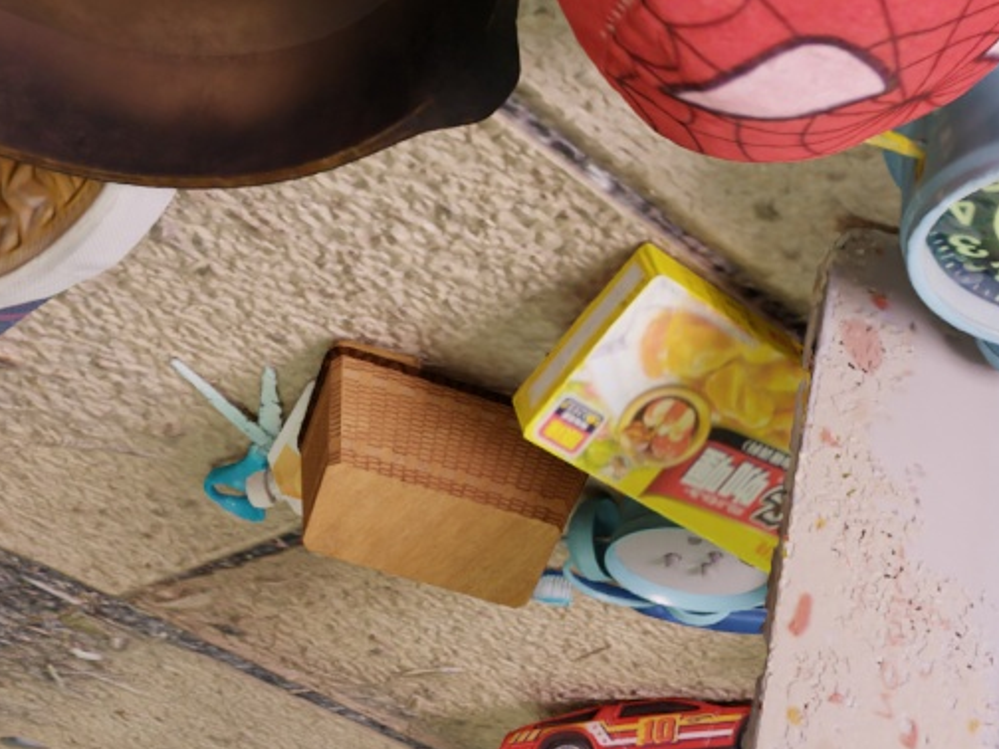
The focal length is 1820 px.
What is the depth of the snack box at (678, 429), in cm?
65.1
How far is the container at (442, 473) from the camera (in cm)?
70.0
